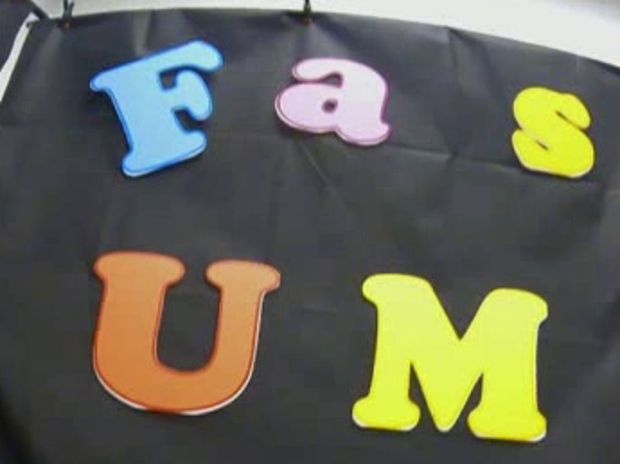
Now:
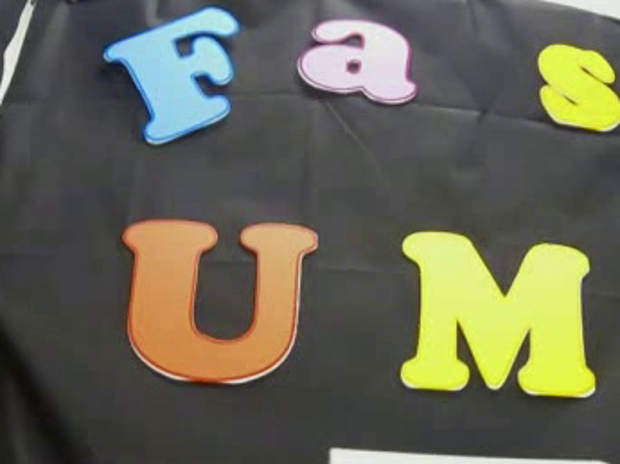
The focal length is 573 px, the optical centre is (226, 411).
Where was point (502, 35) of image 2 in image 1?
[480, 76]
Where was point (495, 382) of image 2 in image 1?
[444, 423]
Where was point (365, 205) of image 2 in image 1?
[329, 246]
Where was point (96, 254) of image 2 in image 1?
[68, 281]
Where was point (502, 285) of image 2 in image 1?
[458, 328]
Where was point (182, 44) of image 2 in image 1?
[166, 76]
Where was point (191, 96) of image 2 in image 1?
[170, 129]
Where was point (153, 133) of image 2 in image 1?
[131, 166]
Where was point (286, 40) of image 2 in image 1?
[267, 76]
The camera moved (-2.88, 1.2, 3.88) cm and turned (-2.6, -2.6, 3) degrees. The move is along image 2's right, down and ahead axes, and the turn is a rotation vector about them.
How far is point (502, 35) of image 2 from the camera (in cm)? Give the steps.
Same point in image 1: (480, 76)
Lens distortion: too large to triangulate
Estimated depth ≈ 82.7 cm
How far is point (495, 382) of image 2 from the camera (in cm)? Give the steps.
Same point in image 1: (444, 423)
Lens distortion: too large to triangulate
Estimated depth ≈ 85.6 cm
